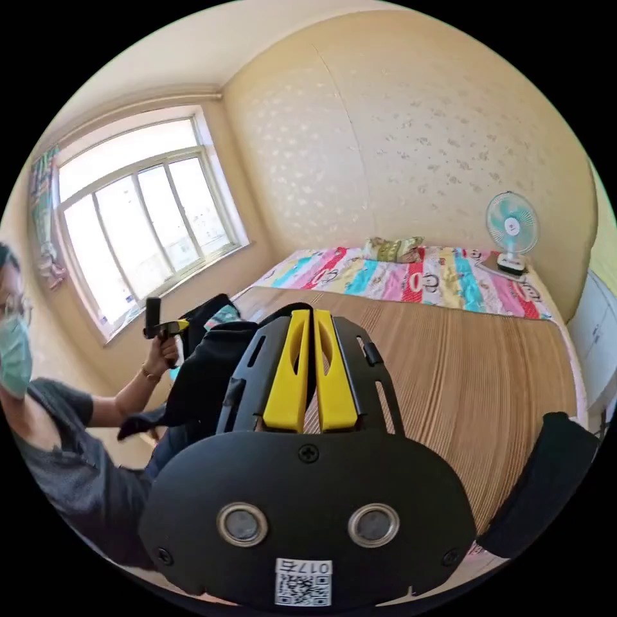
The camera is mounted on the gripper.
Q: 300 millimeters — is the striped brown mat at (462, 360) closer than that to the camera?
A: no
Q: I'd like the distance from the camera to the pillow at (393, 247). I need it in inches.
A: approx. 48.0 inches
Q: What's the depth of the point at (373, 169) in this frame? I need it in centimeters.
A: approx. 109.4 centimeters
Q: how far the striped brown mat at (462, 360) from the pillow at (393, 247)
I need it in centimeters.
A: approx. 100.2 centimeters
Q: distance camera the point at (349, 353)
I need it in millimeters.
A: approx. 84 millimeters
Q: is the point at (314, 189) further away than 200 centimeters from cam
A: no
